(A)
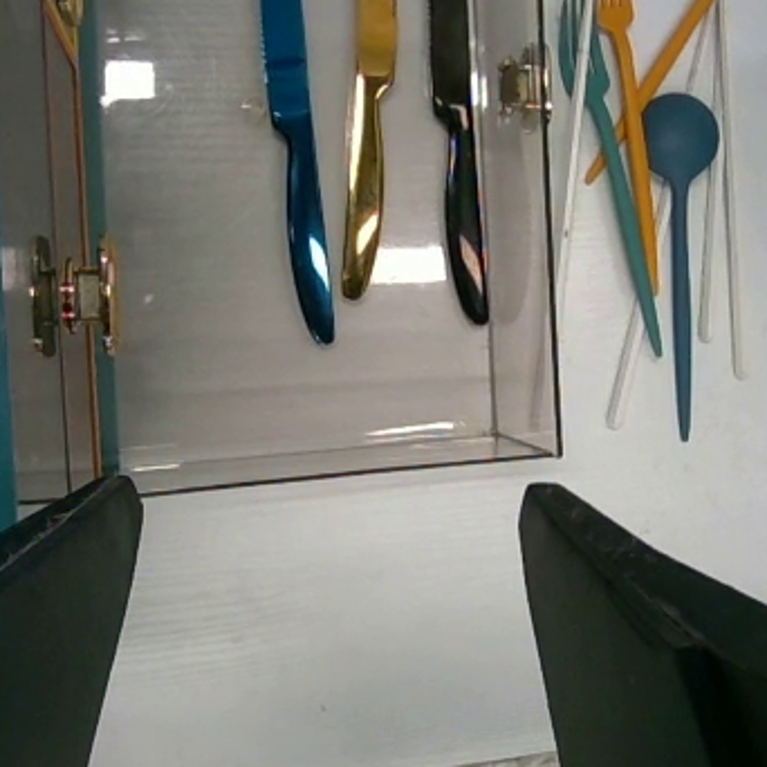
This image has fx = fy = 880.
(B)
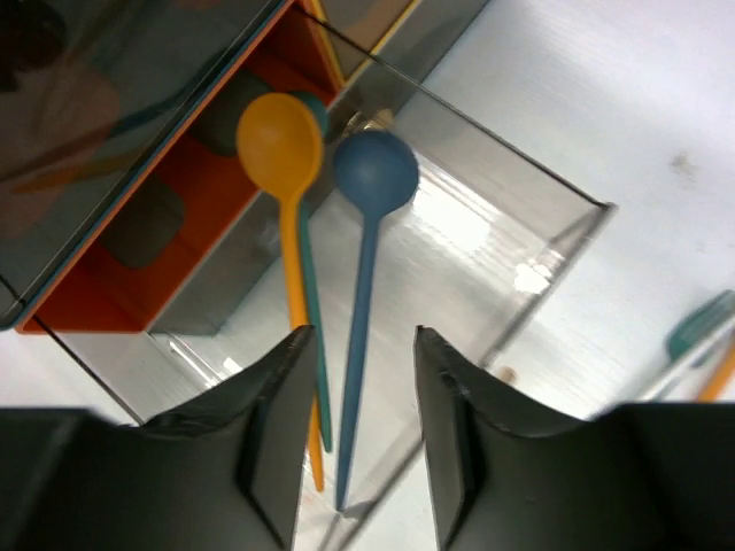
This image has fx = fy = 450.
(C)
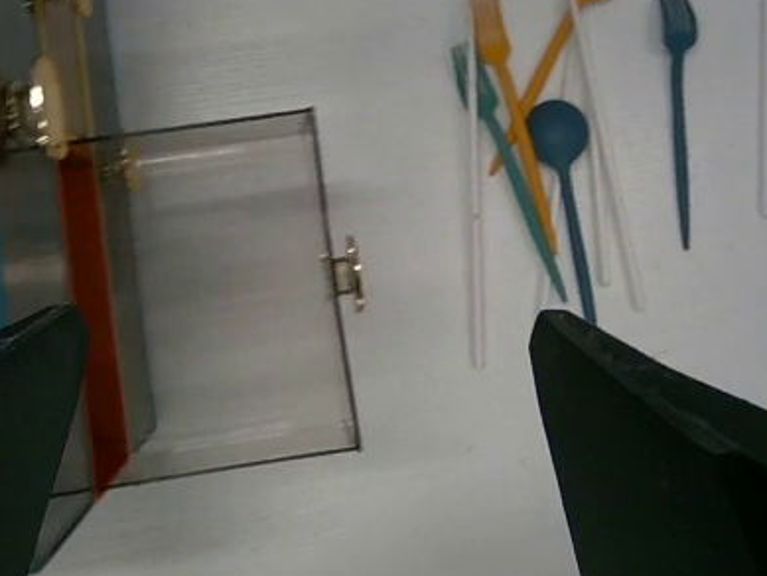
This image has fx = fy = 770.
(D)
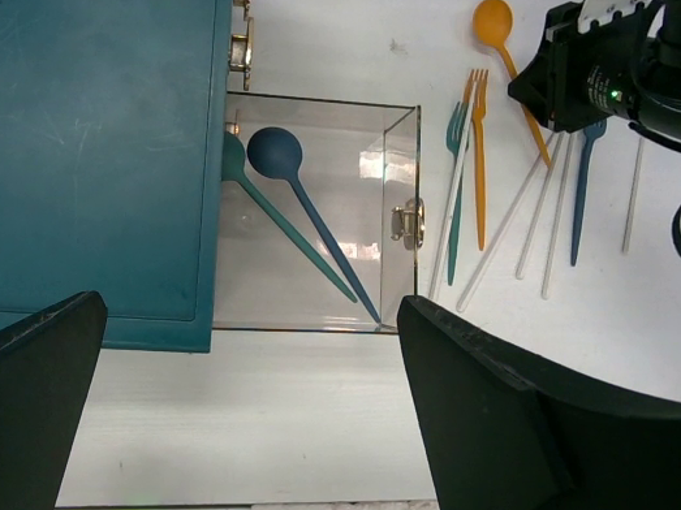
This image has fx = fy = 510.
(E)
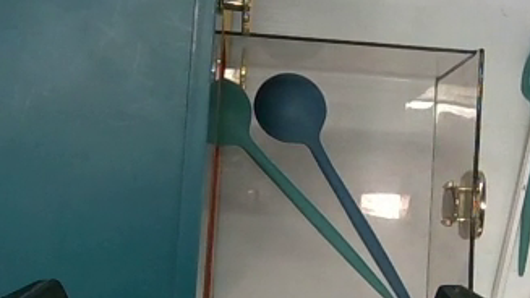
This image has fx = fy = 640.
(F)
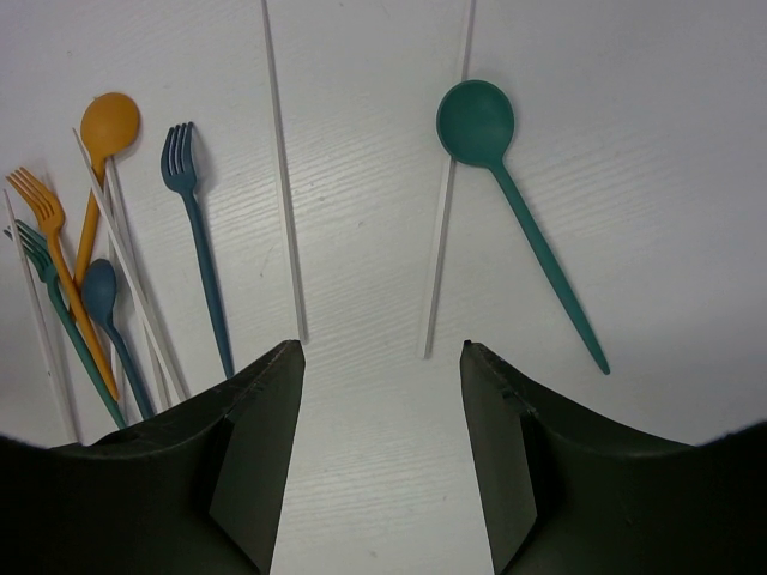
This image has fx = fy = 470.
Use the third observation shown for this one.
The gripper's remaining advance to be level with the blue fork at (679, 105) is 0.311 meters.
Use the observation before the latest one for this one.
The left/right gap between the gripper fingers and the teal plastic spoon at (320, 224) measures 0.034 meters to the right.
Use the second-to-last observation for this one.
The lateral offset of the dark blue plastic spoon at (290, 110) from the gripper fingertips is 0.015 meters to the right.
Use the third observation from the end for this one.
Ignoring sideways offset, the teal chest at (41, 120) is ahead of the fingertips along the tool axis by 0.118 meters.
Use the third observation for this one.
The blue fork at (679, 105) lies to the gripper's right.
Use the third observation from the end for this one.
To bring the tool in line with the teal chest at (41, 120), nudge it left.
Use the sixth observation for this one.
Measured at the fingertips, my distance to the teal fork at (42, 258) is 0.321 meters.
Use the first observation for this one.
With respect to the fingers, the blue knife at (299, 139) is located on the left.
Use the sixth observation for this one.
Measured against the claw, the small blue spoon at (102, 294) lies left.
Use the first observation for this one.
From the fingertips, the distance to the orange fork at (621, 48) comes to 0.361 meters.
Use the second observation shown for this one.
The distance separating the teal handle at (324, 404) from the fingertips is 0.069 meters.
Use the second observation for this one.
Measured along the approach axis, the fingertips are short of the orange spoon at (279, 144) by 0.094 meters.
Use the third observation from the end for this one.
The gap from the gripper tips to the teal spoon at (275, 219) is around 0.250 meters.
